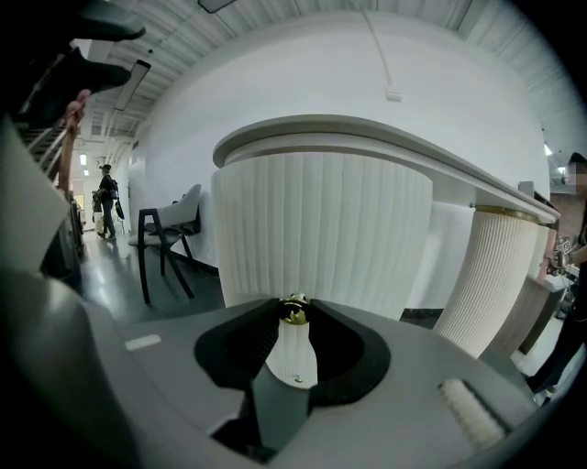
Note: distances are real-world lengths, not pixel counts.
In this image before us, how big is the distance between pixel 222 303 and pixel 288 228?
949 millimetres

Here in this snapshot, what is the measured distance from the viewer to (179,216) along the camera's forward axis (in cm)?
67.5

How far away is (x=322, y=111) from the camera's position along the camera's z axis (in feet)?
1.98

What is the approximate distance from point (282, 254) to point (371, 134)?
149 millimetres

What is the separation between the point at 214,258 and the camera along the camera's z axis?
1037 millimetres

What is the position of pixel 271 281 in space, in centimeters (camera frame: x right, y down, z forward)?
(-2.2, 4.3, 11.3)

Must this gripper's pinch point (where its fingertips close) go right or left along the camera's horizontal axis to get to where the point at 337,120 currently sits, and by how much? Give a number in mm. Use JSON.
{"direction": "right", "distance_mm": 45}

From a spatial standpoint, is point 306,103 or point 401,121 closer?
point 401,121

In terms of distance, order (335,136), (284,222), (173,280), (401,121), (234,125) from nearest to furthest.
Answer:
(284,222), (335,136), (401,121), (234,125), (173,280)

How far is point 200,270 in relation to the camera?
42.50 inches

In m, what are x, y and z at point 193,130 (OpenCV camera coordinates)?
(-0.921, -0.909, 0.889)

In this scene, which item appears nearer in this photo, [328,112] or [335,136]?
[335,136]

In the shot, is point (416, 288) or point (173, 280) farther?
point (173, 280)

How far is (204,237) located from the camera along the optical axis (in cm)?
103.3

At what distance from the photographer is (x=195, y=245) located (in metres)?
1.09

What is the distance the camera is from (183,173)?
100.2 centimetres

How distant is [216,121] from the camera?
80.4 cm

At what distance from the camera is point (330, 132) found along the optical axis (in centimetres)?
12.3

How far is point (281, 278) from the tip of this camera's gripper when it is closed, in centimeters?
1.6

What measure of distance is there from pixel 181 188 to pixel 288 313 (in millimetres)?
1519

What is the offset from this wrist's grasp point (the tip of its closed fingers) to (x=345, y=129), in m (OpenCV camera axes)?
(0.056, -0.157, 0.010)

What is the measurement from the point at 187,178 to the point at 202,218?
41.9 centimetres

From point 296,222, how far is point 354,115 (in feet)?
2.67

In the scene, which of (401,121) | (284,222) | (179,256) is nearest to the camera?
(284,222)

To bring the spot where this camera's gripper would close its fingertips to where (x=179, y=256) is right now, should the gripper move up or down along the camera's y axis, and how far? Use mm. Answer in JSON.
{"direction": "down", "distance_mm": 219}

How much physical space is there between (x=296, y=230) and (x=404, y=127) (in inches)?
34.05

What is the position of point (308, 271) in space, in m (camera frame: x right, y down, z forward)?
(0.009, 0.032, 0.108)
